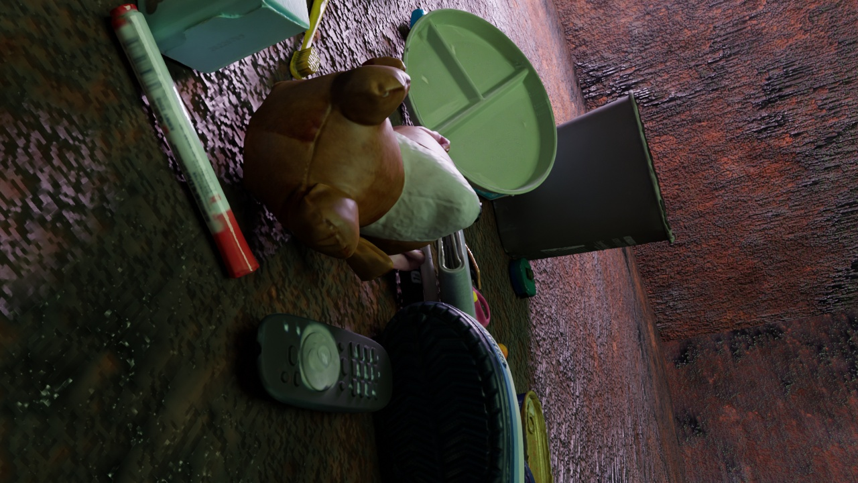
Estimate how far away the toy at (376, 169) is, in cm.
41.8
